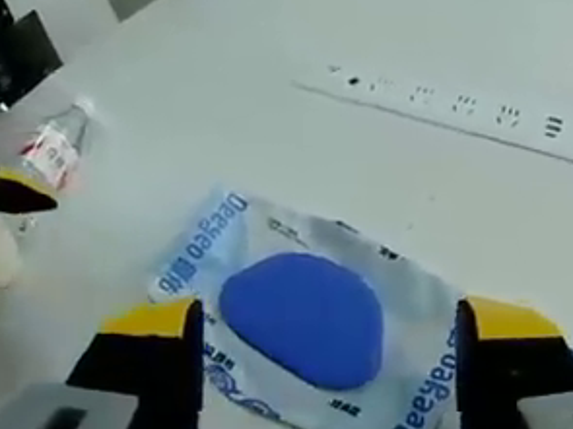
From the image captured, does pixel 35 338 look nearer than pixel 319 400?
No

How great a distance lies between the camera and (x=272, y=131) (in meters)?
0.37

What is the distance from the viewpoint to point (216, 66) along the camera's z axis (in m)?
0.47

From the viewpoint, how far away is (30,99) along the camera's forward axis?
55.3 cm

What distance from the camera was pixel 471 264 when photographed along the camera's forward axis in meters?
0.24

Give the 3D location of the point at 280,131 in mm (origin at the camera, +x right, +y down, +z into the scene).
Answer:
(-5, -75, 366)

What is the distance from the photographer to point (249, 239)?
0.943 ft

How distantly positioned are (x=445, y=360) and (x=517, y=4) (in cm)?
44.6

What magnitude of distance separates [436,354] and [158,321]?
161mm

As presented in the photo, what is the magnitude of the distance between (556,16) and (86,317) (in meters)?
0.58

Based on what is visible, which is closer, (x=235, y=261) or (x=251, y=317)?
(x=251, y=317)

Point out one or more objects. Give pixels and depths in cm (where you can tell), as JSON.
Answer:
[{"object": "water bottle", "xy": [57, 152]}, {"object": "long white power strip", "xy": [457, 98], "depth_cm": 33.5}]

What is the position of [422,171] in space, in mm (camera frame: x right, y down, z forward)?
(103, -30, 299)

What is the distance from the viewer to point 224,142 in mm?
374

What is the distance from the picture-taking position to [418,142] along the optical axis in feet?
1.04

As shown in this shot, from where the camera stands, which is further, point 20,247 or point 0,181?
point 20,247

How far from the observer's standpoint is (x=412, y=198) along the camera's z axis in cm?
28.8

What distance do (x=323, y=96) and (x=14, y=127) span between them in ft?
1.53
